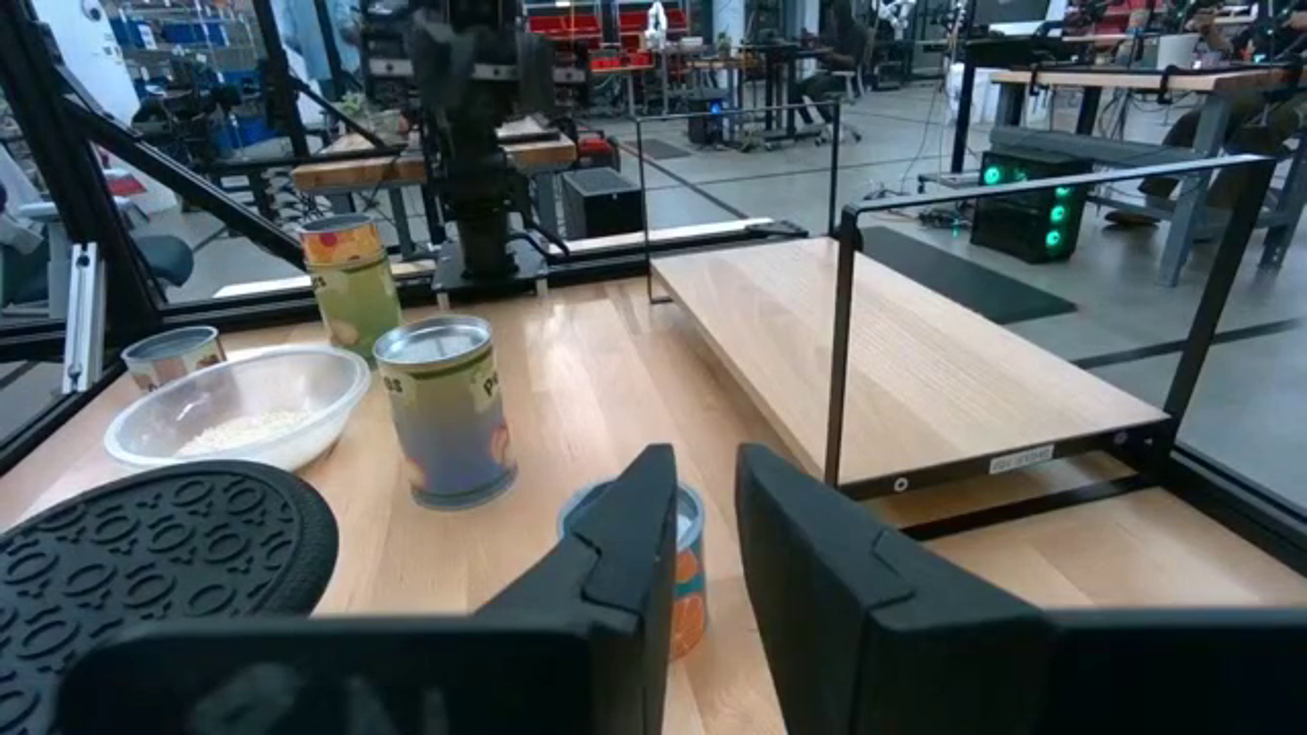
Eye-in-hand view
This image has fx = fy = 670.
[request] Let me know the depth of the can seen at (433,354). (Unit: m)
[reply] About 0.363 m.
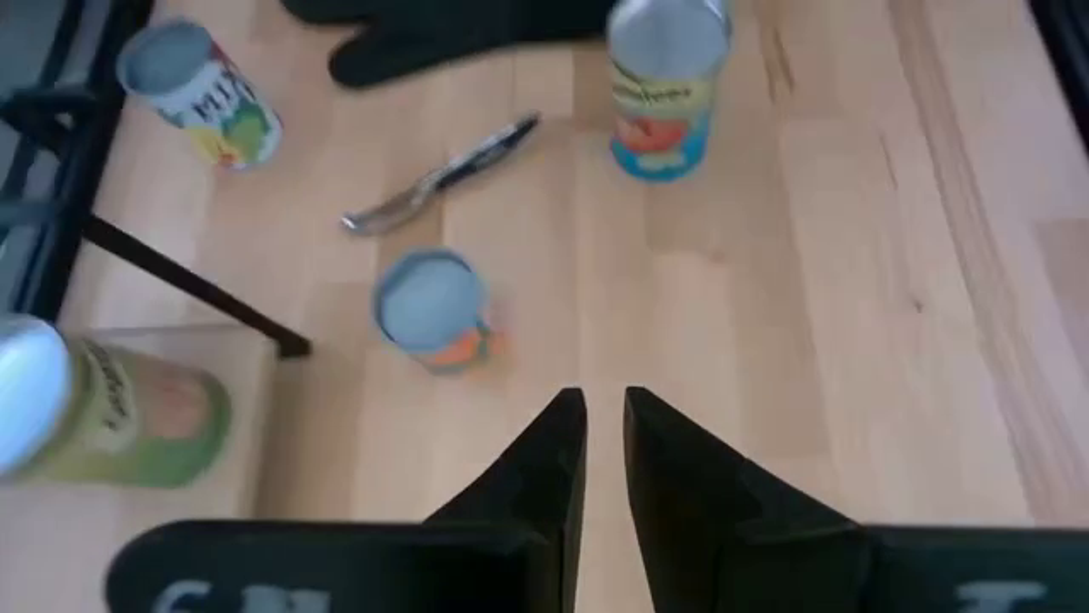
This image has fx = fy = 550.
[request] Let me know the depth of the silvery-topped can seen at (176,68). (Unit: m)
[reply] About 0.359 m.
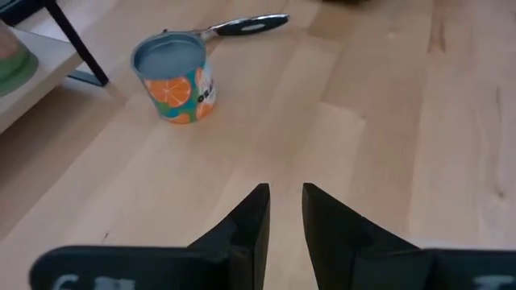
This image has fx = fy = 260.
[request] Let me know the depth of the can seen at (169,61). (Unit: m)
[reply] About 0.231 m.
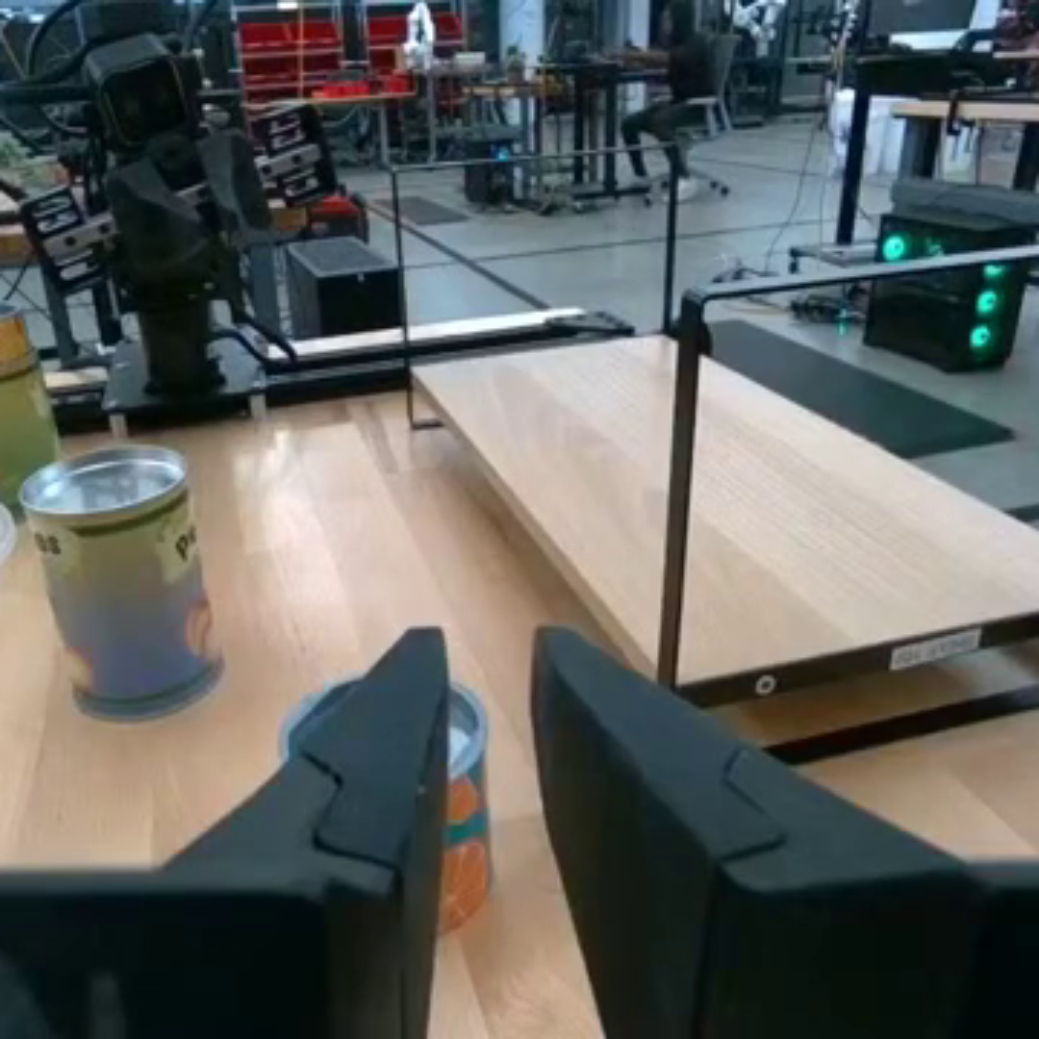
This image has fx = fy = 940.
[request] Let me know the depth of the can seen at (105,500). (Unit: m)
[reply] About 0.363 m.
